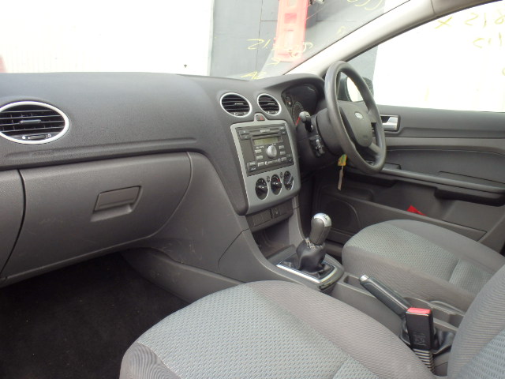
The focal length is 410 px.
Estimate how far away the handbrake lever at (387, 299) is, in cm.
84.0
